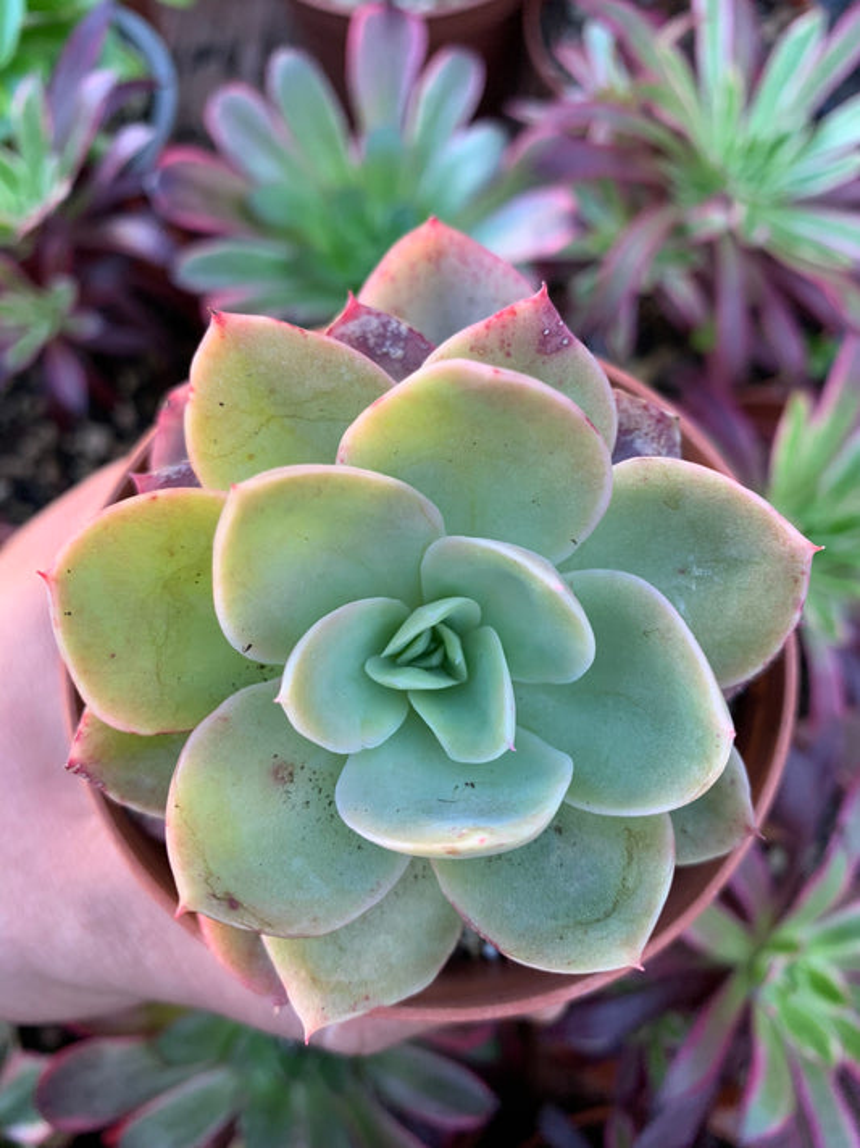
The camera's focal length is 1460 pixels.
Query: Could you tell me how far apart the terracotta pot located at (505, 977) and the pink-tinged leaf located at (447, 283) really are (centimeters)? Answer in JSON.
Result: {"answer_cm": 11.6}
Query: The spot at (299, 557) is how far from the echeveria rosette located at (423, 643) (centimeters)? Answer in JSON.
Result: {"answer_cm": 2.5}
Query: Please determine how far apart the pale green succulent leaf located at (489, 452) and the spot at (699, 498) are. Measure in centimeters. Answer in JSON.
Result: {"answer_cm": 3.1}
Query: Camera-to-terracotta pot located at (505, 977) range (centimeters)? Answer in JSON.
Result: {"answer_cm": 24.4}
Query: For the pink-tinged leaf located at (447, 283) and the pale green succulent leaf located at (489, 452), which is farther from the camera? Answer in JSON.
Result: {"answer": "pink-tinged leaf"}
